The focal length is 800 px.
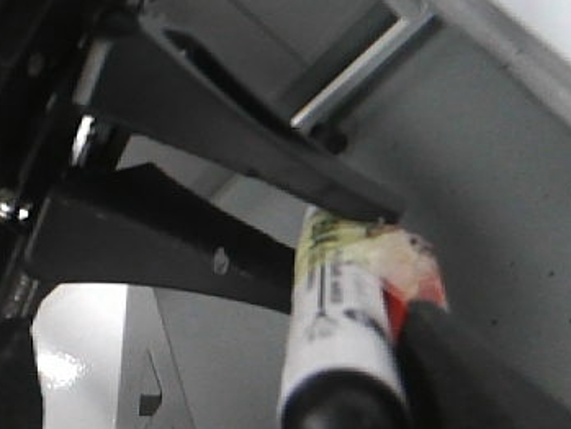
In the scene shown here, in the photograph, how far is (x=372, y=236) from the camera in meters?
0.16

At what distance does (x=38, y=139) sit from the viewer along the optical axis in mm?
185

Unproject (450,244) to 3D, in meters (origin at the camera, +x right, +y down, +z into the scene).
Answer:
(0.257, 0.046, 1.291)

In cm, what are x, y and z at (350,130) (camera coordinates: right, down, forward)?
(12.2, -15.8, 150.2)

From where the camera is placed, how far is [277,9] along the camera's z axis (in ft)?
4.31

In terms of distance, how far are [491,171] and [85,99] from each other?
45.55 inches

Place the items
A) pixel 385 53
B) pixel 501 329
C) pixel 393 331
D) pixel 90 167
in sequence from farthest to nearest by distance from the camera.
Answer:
pixel 385 53
pixel 501 329
pixel 90 167
pixel 393 331

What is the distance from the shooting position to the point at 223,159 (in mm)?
173

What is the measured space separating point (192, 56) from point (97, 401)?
40.1 cm

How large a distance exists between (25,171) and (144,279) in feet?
0.13

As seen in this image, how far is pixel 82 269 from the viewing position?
0.655 feet

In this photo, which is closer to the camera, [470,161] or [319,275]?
[319,275]

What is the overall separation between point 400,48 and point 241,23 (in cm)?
29.3

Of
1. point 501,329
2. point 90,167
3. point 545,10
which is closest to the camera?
point 90,167

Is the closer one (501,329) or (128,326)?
(128,326)

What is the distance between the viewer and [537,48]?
0.29m

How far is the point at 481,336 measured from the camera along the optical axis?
1.21 m

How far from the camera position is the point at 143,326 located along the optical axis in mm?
547

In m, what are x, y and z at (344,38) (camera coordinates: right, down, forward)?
(0.104, -0.311, 1.413)

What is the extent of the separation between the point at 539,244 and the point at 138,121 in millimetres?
1095

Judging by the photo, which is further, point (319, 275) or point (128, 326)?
point (128, 326)

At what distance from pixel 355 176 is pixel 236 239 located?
0.05 meters

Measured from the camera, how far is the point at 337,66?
57.62 inches
